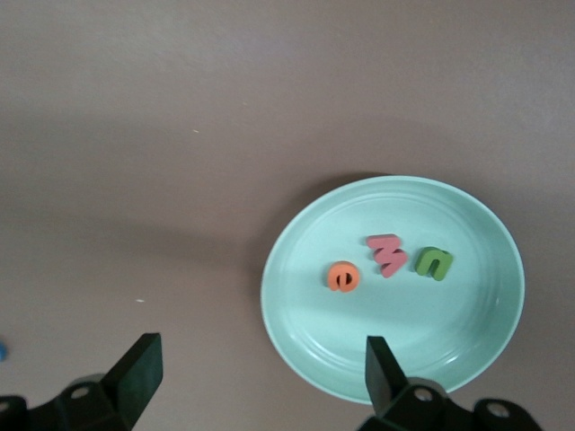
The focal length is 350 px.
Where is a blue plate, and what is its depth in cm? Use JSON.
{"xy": [446, 328], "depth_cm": 29.1}
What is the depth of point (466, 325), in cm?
28.4
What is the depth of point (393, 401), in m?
0.110
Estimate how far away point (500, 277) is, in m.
0.262
